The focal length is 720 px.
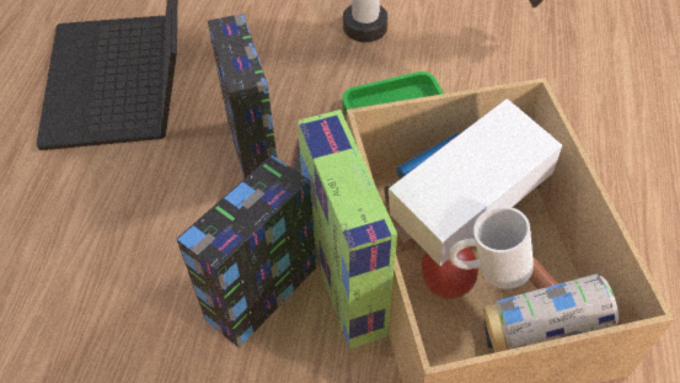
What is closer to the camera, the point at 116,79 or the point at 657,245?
the point at 657,245

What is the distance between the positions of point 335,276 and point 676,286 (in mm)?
510

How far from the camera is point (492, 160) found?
95.6 centimetres

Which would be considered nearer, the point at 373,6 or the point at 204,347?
the point at 204,347

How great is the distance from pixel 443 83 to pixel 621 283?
51.3cm

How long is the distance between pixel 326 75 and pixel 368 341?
0.519 m

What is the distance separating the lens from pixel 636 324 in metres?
0.821

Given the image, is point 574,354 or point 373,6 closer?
point 574,354

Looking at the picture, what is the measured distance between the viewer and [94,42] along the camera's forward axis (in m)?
1.339

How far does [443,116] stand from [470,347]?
1.100 ft

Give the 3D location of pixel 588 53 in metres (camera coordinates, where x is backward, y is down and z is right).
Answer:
(-1.330, -0.257, 0.464)

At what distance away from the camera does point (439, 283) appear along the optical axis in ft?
3.211

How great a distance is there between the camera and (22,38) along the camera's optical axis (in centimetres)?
136.3

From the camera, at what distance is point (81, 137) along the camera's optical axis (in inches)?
47.42

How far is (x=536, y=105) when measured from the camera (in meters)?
1.087

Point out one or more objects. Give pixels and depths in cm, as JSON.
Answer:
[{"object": "box", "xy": [348, 228], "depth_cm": 79.5}, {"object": "mug", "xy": [499, 235], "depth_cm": 94.1}, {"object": "jar", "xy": [551, 313], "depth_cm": 85.4}]

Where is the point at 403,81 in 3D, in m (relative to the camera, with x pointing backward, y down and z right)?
(-1.267, -0.192, 0.113)

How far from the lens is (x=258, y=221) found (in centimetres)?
86.0
